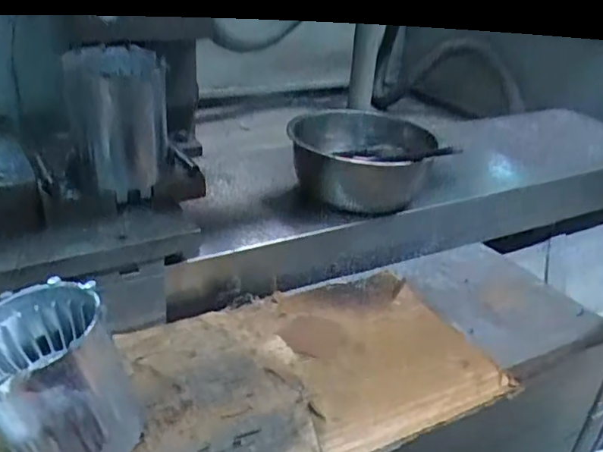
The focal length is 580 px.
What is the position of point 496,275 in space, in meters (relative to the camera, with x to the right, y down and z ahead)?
(0.230, 0.059, 0.680)

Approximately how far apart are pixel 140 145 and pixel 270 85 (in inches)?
24.71

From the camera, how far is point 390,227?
689 millimetres

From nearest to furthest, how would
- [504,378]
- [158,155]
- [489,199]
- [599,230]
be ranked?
[504,378], [158,155], [489,199], [599,230]

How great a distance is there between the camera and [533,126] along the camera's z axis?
1002 mm

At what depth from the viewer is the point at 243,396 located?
1.599 feet

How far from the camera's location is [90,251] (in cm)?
50.5

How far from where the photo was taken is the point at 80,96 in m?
0.529

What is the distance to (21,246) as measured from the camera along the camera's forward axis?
0.491 meters

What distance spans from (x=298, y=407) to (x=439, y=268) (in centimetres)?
29.9

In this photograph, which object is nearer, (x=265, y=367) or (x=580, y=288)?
(x=265, y=367)

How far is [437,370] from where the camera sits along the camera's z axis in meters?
0.523

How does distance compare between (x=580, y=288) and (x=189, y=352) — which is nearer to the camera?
(x=189, y=352)

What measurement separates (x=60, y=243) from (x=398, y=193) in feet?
1.228

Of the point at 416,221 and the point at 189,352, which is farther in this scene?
the point at 416,221

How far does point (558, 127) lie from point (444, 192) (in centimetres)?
40.4

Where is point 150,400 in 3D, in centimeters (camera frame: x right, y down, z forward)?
(-12.4, 14.4, 47.5)

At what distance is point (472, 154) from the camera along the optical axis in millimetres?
848

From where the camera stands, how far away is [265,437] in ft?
1.480

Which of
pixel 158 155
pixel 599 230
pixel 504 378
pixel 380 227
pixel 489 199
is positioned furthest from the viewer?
pixel 599 230

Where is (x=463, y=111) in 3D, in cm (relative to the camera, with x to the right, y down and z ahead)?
(40.7, -29.0, 145.5)

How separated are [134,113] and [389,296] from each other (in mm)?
315

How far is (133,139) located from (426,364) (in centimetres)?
34.7
